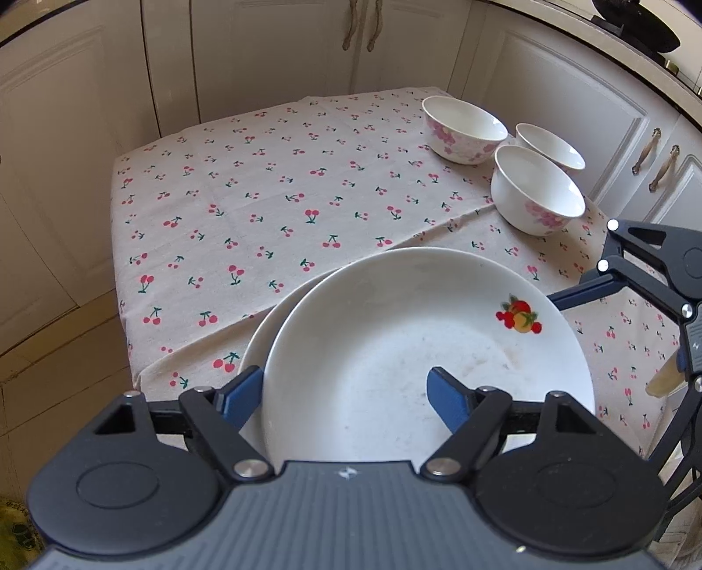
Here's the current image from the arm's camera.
measured depth of the point at x=72, y=327 - 68 cm
the point at x=467, y=307 / the point at x=416, y=193 distance - 17 cm
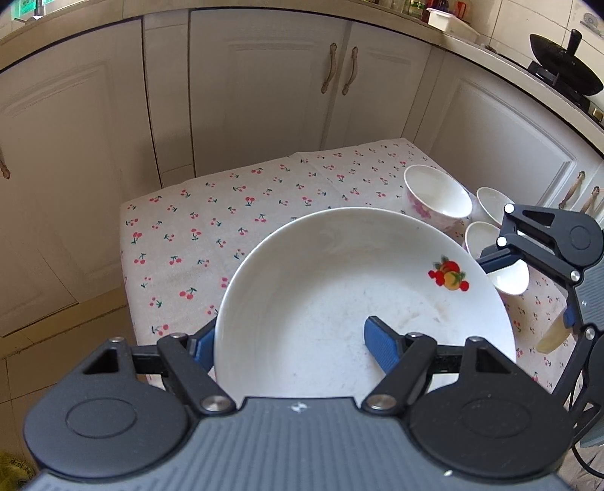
measured depth of the point at x=264, y=183 - 39 cm
the point at x=526, y=308 / the point at x=264, y=183 distance - 43 cm
